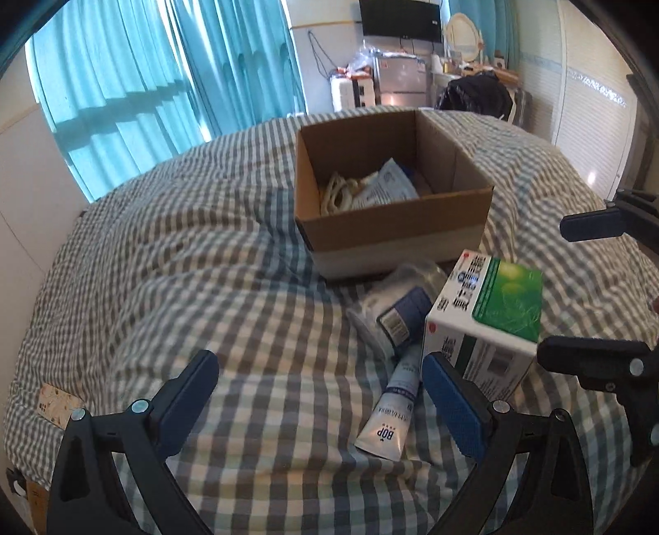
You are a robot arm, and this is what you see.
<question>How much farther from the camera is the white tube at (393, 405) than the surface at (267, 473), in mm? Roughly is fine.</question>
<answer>56</answer>
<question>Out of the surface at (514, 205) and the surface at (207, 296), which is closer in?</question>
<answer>surface at (207, 296)</answer>
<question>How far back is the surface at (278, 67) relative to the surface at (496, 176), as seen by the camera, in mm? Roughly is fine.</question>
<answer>1240</answer>
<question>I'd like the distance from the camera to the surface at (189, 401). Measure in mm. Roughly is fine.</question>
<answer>77</answer>
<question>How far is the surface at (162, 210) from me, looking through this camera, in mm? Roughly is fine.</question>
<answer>342</answer>
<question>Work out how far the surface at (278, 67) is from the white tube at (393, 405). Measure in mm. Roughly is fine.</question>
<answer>2423</answer>
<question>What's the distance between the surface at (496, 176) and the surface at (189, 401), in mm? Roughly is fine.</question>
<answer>491</answer>
